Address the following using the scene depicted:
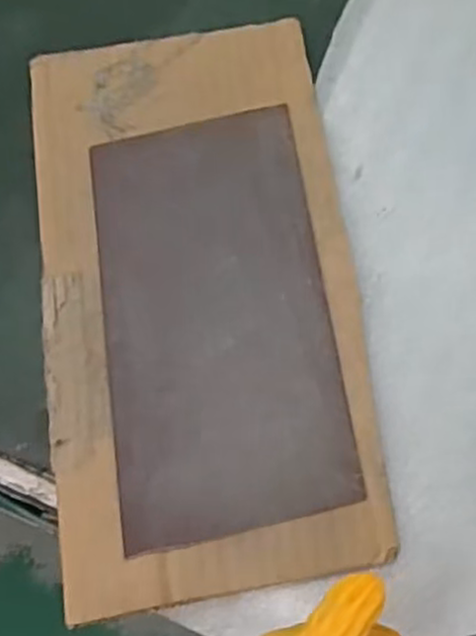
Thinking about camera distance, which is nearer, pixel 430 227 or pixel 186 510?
pixel 186 510

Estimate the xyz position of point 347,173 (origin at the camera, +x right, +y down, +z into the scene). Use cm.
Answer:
(5.3, -6.8, 35.6)

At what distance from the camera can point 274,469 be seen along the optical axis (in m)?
0.29

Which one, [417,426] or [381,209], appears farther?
[381,209]

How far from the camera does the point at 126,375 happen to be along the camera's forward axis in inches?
12.30

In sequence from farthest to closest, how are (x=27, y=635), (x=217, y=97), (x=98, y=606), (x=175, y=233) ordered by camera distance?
(x=27, y=635), (x=217, y=97), (x=175, y=233), (x=98, y=606)

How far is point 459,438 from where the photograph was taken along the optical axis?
0.959 ft

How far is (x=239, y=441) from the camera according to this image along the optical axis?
11.62 inches

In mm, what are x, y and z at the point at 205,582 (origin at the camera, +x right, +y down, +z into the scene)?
(-13, 102, 272)

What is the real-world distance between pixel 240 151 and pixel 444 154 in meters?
0.10

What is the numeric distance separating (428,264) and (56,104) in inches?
7.68

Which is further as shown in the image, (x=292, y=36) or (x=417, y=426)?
(x=292, y=36)

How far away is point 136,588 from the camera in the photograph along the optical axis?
27.3cm

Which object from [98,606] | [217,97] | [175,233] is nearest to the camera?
[98,606]

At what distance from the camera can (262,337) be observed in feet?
1.04

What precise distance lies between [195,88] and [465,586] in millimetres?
266

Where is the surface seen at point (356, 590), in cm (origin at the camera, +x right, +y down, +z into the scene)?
(3.3, 7.7, 19.4)

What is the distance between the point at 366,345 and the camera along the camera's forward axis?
1.031ft

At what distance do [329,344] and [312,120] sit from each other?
11.9 cm

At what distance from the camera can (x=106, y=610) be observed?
270mm

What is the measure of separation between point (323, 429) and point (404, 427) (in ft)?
0.11

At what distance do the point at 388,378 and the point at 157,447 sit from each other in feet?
0.34

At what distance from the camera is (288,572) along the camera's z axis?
27.3 cm
